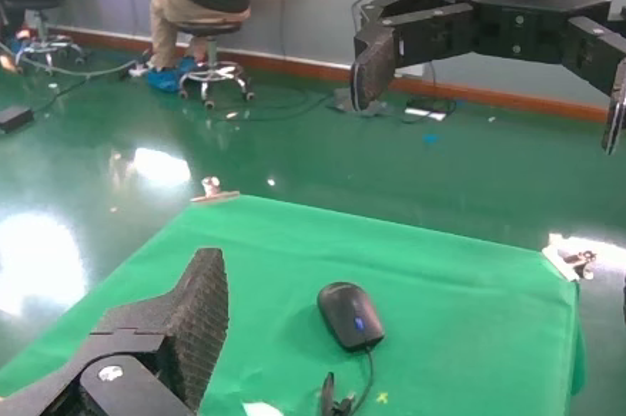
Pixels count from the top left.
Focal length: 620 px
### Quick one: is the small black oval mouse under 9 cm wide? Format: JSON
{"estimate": true}

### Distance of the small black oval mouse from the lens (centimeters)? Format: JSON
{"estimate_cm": 71.0}

